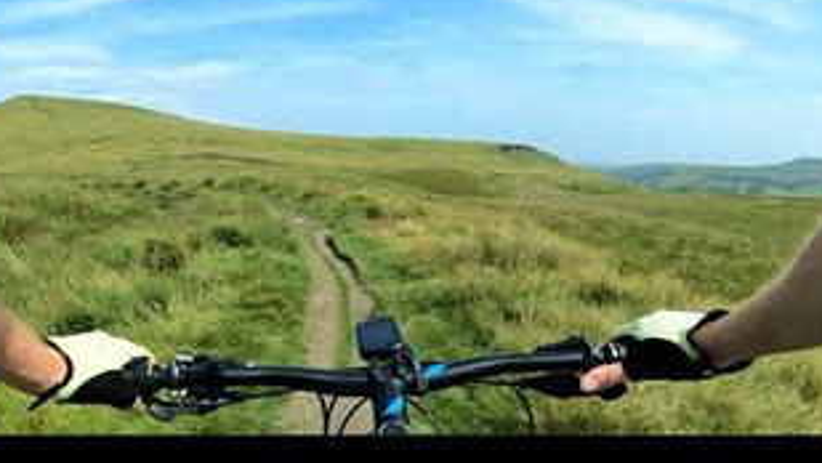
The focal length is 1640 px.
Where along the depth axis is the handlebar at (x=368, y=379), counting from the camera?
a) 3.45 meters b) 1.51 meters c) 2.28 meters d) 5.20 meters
c) 2.28 meters

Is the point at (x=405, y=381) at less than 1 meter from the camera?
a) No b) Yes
a) No

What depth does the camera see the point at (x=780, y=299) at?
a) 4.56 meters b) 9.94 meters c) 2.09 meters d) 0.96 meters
c) 2.09 meters

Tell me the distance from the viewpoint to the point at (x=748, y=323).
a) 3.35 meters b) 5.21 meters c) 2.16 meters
c) 2.16 meters

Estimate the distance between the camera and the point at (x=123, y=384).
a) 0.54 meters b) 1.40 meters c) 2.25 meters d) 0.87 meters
c) 2.25 meters

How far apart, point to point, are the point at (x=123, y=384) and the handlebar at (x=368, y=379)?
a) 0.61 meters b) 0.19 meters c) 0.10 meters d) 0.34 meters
d) 0.34 meters

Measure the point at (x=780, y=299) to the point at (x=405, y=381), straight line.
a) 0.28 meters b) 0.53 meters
b) 0.53 meters

